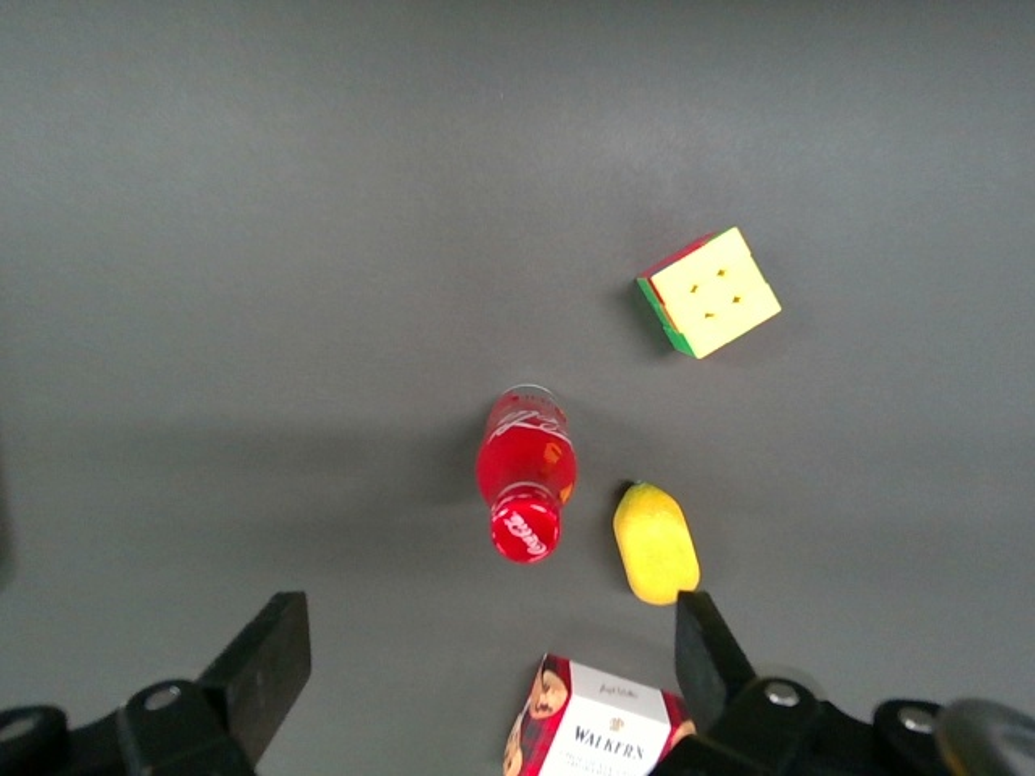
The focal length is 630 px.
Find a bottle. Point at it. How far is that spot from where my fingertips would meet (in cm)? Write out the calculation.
Where the fingertips would meet: at (486, 602), depth: about 15.5 cm
Bottle: at (526, 456), depth: about 29.6 cm
Ahead = object depth - fingertip depth = 29.6 - 15.5 = 14.1 cm
Right of the fingertips: about 1.0 cm
Down from the fingertips: about -2.1 cm
Straight-line distance = sqrt(ahead^2 + right^2 + down^2) = sqrt(14.1^2 + 1.0^2 + (-2.1)^2) = 14.3 cm
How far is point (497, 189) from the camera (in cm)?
40.2
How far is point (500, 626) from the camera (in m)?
0.456
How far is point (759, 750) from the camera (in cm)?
8.2
